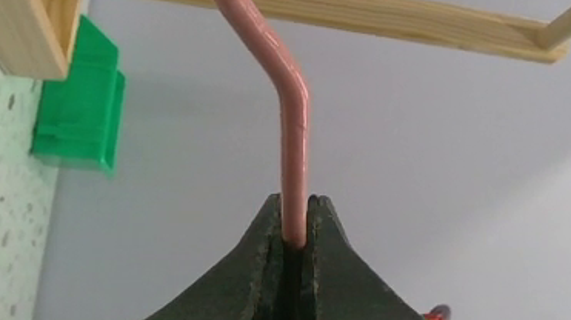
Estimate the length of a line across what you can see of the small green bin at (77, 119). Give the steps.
Physical size ≈ 16.9 cm
Opposite edges: (71, 166), (95, 26)
Size in pixels = √((95 - 71)² + (166 - 26)²) = 142 px
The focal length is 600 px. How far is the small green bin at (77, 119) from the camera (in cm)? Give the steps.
Depth = focal length · physical size / size in pixels = 600 · 16.9 / 142 = 71.4 cm
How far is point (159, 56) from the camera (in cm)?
93.4
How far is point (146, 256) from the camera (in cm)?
83.9
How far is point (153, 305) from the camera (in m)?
0.821
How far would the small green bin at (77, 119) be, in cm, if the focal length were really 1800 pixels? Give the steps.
Depth = focal length · physical size / size in pixels = 1800 · 16.9 / 142 = 214.2 cm
